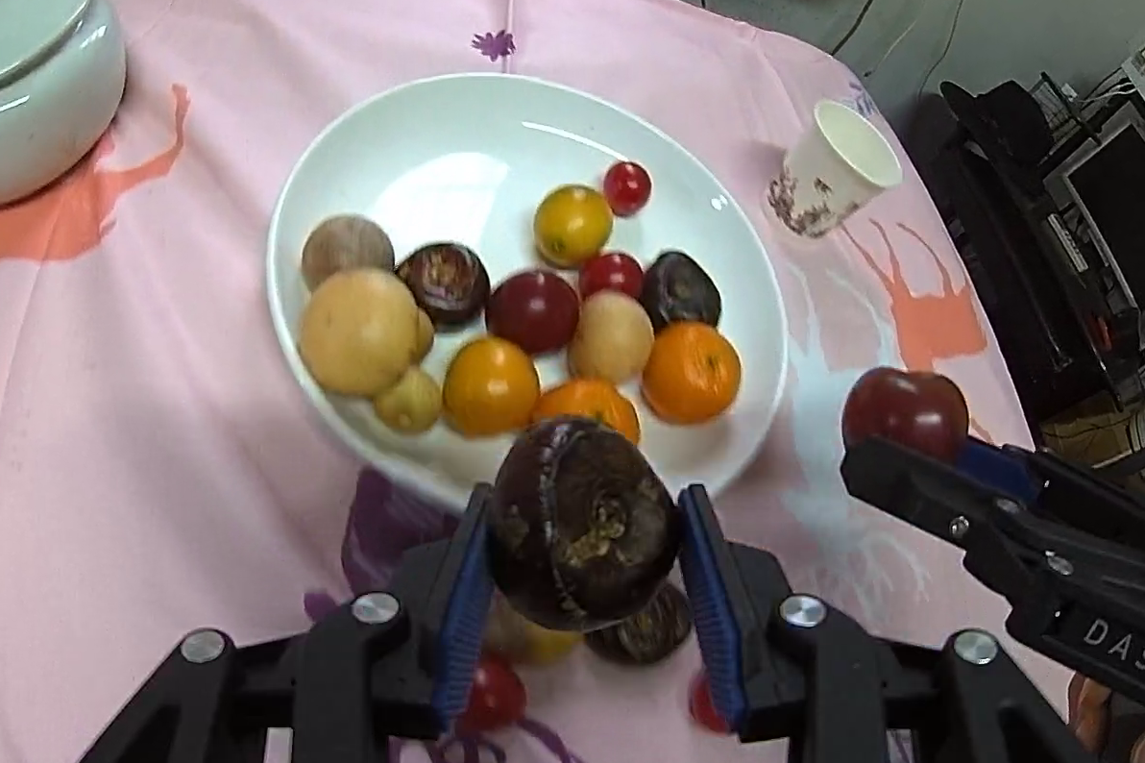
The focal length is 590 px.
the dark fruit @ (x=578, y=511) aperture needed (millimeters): 37
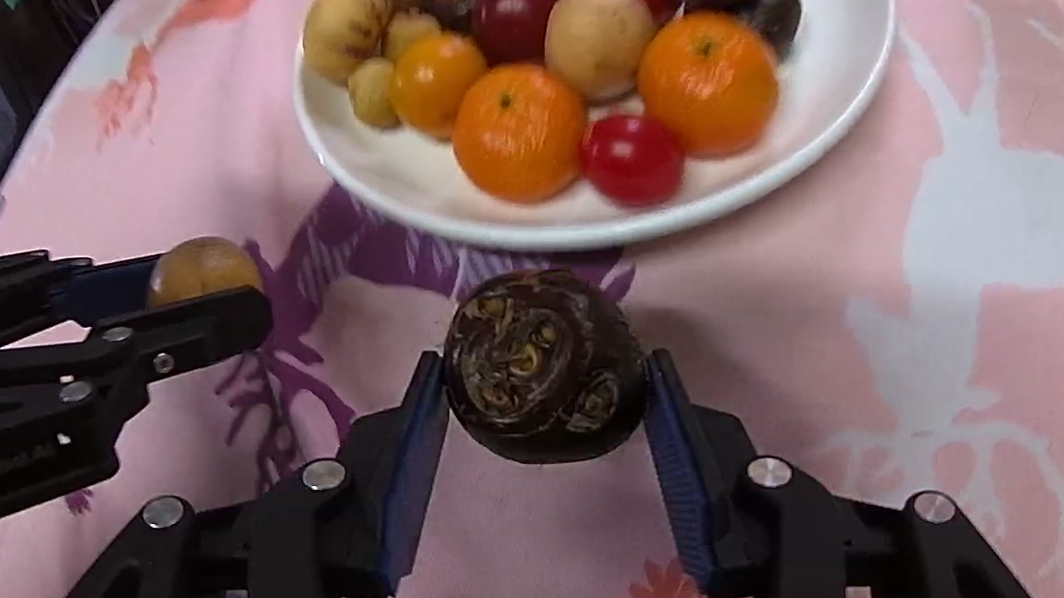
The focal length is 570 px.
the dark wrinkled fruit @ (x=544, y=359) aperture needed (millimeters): 40
